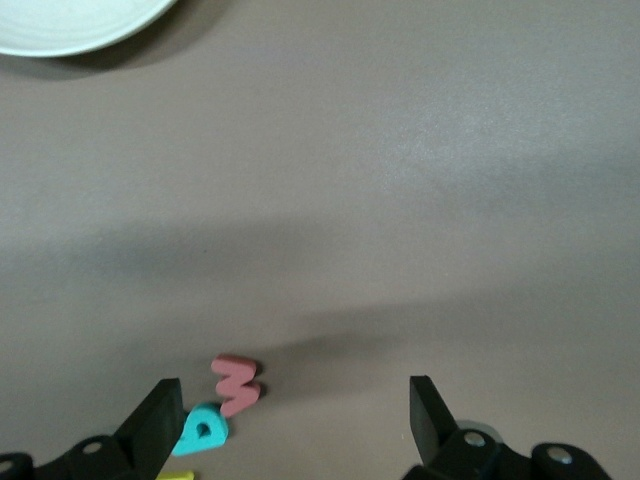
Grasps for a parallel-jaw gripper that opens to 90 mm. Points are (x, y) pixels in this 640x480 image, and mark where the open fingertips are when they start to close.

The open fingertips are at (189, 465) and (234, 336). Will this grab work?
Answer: Yes

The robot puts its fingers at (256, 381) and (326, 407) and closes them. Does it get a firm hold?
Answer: No

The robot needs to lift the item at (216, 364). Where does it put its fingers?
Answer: [[199, 464], [252, 349]]

